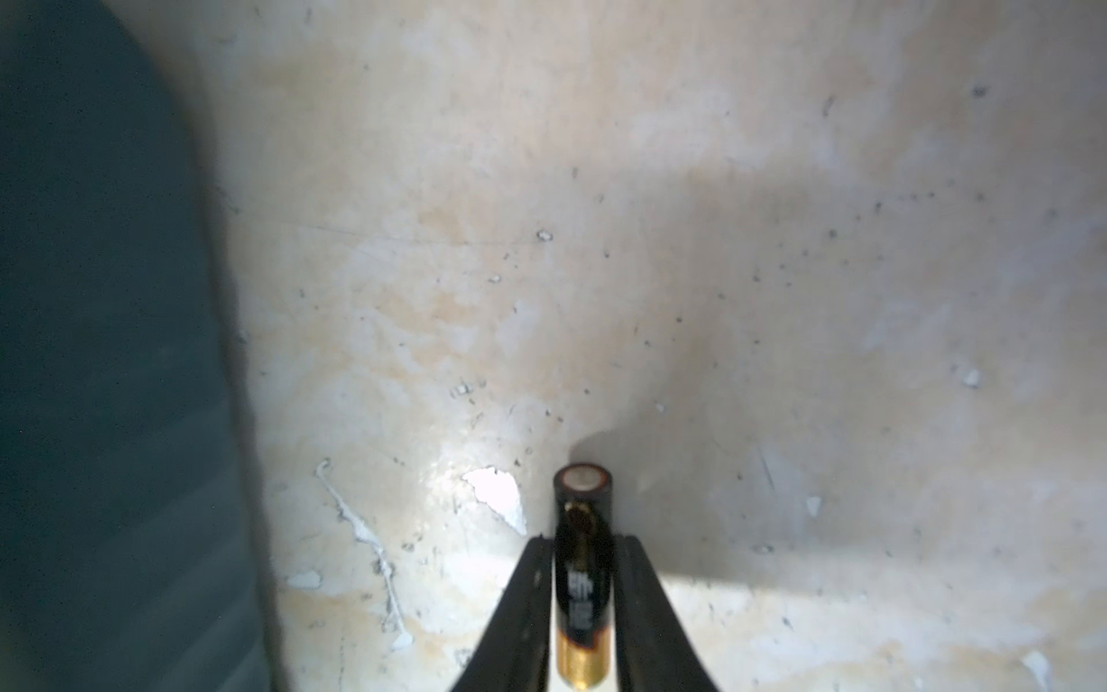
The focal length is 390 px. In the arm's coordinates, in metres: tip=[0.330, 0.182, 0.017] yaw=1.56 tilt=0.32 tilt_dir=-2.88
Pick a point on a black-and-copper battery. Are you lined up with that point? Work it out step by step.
Black-and-copper battery: at (582, 481)
Spot straight below the gripper: (583, 564)
Error right in the image ≈ -0.001 m
Error up in the image ≈ 0.021 m
Image right, in the arm's axes = (cos(yaw), sin(yaw)) = (cos(1.56), sin(1.56)) = (0.011, 1.000)
Image up, in the arm's axes = (-sin(yaw), cos(yaw)) = (-1.000, 0.011)
Move = error right × image right + error up × image up = -0.001 × (0.011, 1.000) + 0.021 × (-1.000, 0.011) = (-0.021, -0.001) m
Goal = tip + move = (0.330, 0.182) + (-0.021, -0.001) = (0.309, 0.181) m
Distance to move = √((-0.021)² + (-0.001)²) = 0.021 m
Lined up (within 0.02 m)? 0.021 ≥ 0.02, so no
